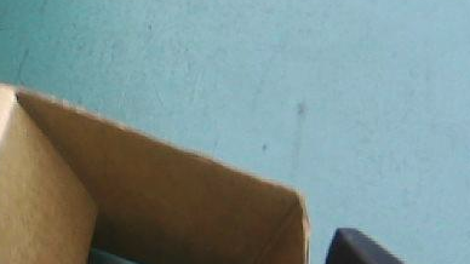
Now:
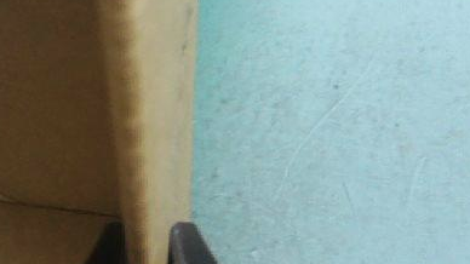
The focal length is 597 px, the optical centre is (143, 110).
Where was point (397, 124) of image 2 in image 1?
[187, 48]
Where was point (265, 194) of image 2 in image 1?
[111, 107]
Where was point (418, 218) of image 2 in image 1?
[199, 107]
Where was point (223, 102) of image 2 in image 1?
[79, 49]
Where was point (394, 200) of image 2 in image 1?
[186, 98]
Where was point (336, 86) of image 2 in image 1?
[149, 27]
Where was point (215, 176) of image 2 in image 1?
[79, 101]
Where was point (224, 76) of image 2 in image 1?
[77, 30]
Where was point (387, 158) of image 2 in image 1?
[181, 72]
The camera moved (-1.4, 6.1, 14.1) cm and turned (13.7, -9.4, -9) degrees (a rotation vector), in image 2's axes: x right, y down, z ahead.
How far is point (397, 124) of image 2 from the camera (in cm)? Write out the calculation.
Same point in image 1: (187, 48)
Lens distortion: small
Corrected for the turn = (187, 48) rotated by (-13.7, 9.4, 9) degrees = (286, 207)
Disparity in x = 286 - 397 = -111 px
Pixels from centre = 286 - 143 = 143 px
Depth = (focal length × move right - pixels from centre × move ahead) / disparity = (597 × (-1.4) - 143 × 14.1) / (-111) = (-835.8 - 2016.3) / (-111) = -2852.1 / (-111) = 25.7 cm
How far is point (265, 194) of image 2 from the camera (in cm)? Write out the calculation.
Same point in image 1: (111, 107)
Lens distortion: small
Corrected for the turn = (111, 107) rotated by (-13.7, 9.4, 9) degrees = (199, 255)
Disparity in x = 199 - 265 = -66 px
Pixels from centre = 199 - 143 = 56 px
Depth = (focal length × move right - pixels from centre × move ahead) / disparity = (597 × (-1.4) - 56 × 14.1) / (-66) = (-835.8 - 789.6) / (-66) = -1625.4 / (-66) = 24.6 cm
